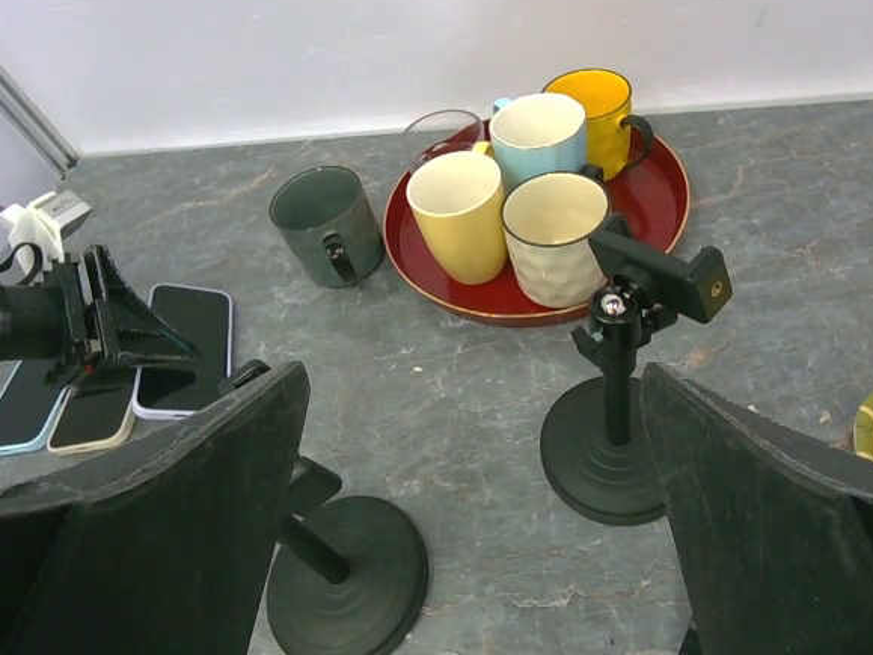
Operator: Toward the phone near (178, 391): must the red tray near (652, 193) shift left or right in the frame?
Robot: Left
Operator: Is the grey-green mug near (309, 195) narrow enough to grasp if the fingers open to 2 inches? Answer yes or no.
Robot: No
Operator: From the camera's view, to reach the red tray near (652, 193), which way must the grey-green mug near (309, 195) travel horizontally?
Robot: Right
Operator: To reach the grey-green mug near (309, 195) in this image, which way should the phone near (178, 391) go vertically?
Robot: Up
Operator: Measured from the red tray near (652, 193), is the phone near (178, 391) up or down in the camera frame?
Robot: Down
